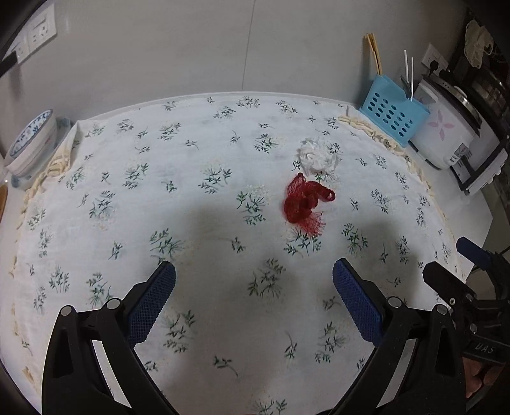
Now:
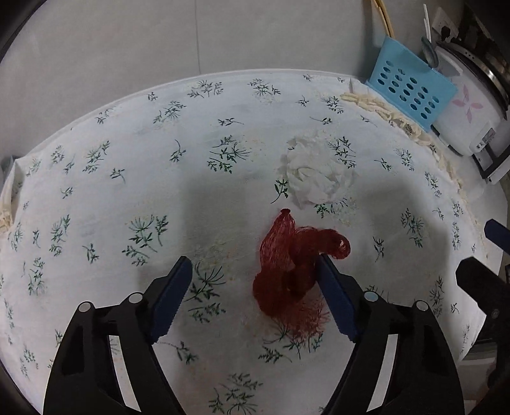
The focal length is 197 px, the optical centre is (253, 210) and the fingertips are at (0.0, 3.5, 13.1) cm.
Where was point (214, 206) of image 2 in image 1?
[259, 168]
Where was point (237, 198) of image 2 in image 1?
[272, 166]
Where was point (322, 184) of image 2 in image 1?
[320, 162]
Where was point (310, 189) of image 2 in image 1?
[313, 163]
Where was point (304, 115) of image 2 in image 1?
[311, 127]
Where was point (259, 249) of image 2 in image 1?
[285, 190]
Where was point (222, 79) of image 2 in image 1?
[259, 97]
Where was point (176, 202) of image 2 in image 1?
[235, 163]
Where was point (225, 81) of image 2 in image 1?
[261, 99]
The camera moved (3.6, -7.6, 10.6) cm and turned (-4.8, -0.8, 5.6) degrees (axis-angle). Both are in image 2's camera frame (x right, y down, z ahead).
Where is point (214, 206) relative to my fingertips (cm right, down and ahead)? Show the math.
Match in image 1: (259, 168)
Lens distortion: small
With the camera's turn undone = (259, 168) rotated by (4.8, 0.8, -5.6) degrees = (257, 150)
Shift in y = 150 − 206 = -56 px
Pixels from centre = 150 − 210 = -60 px
Depth = (focal length × move down − pixels from centre × move ahead) ÷ shift = (197 × (-7.6) − (-60) × 10.6) ÷ (-56) = (-1497.2 − (-636)) ÷ (-56) = -861.2 ÷ (-56) = 15.4 cm
Right of the camera = (x − centre x) × depth ÷ focal length = (214 − 253) × 15.4 ÷ 197 = -3.0 cm
Down from the camera = (y − centre y) × depth ÷ focal length = (206 − 210) × 15.4 ÷ 197 = -0.3 cm
Offset = (right, down, depth) − fingertips = (-3.0, -0.3, 15.4) − (0.0, 3.5, 13.1) = (-3.0, -3.8, 2.3) cm
If I closed now, would that point be between the fingertips? no
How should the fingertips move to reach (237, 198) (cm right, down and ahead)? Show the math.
Match in image 1: (272, 166)
Lens distortion: small
With the camera's turn undone = (272, 166) rotated by (4.8, 0.8, -5.6) degrees = (270, 146)
Shift in y = 146 − 198 = -52 px
Pixels from centre = 146 − 210 = -64 px
Depth = (focal length × move down − pixels from centre × move ahead) ÷ shift = (197 × (-7.6) − (-64) × 10.6) ÷ (-52) = (-1497.2 − (-678.4)) ÷ (-52) = -818.8 ÷ (-52) = 15.7 cm
Right of the camera = (x − centre x) × depth ÷ focal length = (237 − 253) × 15.7 ÷ 197 = -1.3 cm
Down from the camera = (y − centre y) × depth ÷ focal length = (198 − 210) × 15.7 ÷ 197 = -1.0 cm
Offset = (right, down, depth) − fingertips = (-1.3, -1.0, 15.7) − (0.0, 3.5, 13.1) = (-1.3, -4.5, 2.6) cm
If I closed now, would that point be between the fingertips? no
